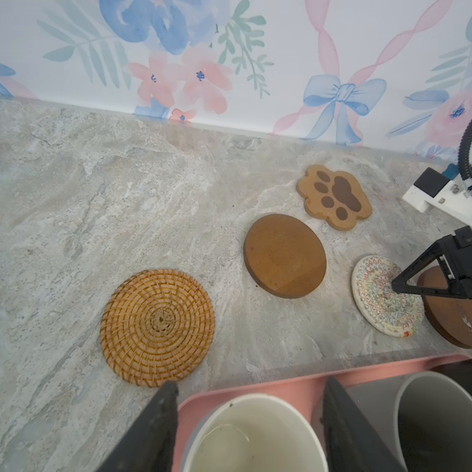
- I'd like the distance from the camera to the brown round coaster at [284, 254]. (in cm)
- 33.2 cm
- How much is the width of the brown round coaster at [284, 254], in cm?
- 10.7 cm
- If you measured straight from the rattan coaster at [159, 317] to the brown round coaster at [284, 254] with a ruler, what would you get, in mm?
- 161 mm
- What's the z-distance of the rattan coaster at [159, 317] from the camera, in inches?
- 10.3 in
